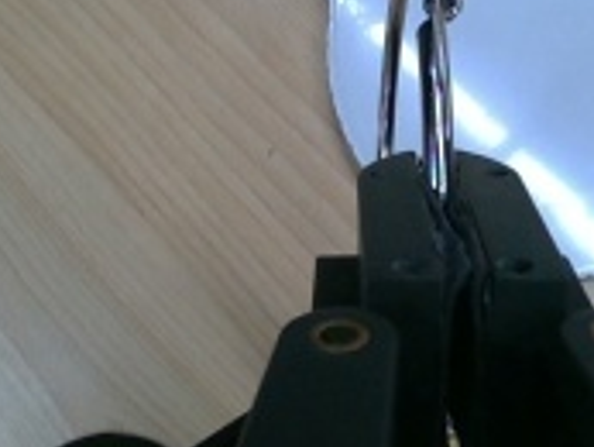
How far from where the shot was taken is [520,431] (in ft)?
0.267

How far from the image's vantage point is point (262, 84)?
0.290 meters

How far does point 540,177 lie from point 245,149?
0.362ft

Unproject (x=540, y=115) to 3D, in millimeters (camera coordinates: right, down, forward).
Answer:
(88, -39, 260)

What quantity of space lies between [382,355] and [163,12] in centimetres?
25.6

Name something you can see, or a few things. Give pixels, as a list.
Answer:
- key ring (424,49)

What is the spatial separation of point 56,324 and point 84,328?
0.035 ft

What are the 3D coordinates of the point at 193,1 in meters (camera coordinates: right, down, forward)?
(-0.041, -0.089, 0.298)

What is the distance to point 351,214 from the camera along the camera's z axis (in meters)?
0.278

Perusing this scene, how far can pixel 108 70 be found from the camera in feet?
0.982

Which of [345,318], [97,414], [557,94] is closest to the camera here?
[345,318]

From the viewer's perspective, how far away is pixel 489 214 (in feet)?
0.305

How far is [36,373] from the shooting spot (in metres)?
0.287

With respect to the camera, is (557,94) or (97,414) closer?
(557,94)

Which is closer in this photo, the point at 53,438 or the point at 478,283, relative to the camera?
the point at 478,283

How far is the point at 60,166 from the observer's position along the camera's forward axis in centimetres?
29.6

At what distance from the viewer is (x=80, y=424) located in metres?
0.282

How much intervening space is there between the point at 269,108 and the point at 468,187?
0.189m
